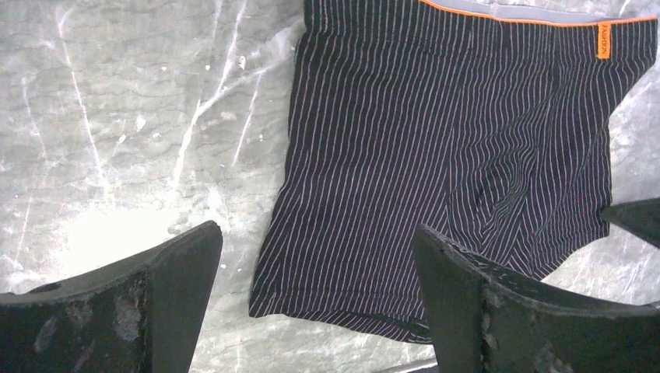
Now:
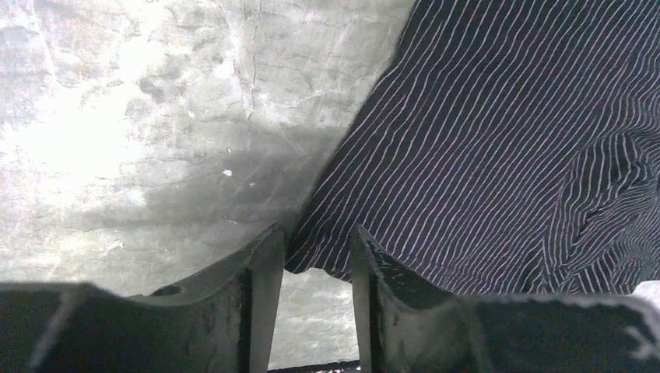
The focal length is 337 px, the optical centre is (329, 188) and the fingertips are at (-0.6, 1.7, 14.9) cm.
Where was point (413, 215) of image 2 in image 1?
[336, 264]
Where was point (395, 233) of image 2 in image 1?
[327, 278]
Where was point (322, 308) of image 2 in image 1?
[305, 342]
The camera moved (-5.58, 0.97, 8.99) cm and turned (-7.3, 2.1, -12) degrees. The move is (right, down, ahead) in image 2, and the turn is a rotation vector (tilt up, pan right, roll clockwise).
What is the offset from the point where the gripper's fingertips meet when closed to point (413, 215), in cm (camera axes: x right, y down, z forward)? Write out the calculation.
Same point in image 1: (336, 264)
Lens distortion: small
Corrected for the turn = (336, 264) rotated by (7.3, -2.1, 12) degrees = (312, 219)
Parallax in x = 312 - 413 = -101 px
Pixels from centre = 312 - 329 = -17 px
Depth = (focal length · move right - pixels from centre · move ahead) / parallax = (337 · (-5.58) - (-17) · 8.99) / (-101) = (-1880.46 - (-152.83)) / (-101) = -1727.63 / (-101) = 17.1 cm
Right of the camera = (x - centre x) · depth / focal length = (413 - 329) · 17.1 / 337 = 4.3 cm
Down from the camera = (y - centre y) · depth / focal length = (215 - 188) · 17.1 / 337 = 1.4 cm
From the fingertips = (right, down, depth) - fingertips = (4.3, 1.4, 17.1) - (-0.6, 1.7, 14.9) = (4.9, -0.3, 2.2) cm
Between the fingers? no
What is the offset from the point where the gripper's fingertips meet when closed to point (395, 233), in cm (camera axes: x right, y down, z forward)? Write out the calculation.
Same point in image 1: (327, 278)
Lens distortion: small
Corrected for the turn = (327, 278) rotated by (7.3, -2.1, 12) degrees = (301, 230)
Parallax in x = 301 - 395 = -94 px
Pixels from centre = 301 - 329 = -28 px
Depth = (focal length · move right - pixels from centre · move ahead) / parallax = (337 · (-5.58) - (-28) · 8.99) / (-94) = (-1880.46 - (-251.72)) / (-94) = -1628.74 / (-94) = 17.3 cm
Right of the camera = (x - centre x) · depth / focal length = (395 - 329) · 17.3 / 337 = 3.4 cm
Down from the camera = (y - centre y) · depth / focal length = (233 - 188) · 17.3 / 337 = 2.3 cm
From the fingertips = (right, down, depth) - fingertips = (3.4, 2.3, 17.3) - (-0.6, 1.7, 14.9) = (4.0, 0.6, 2.4) cm
Between the fingers? no
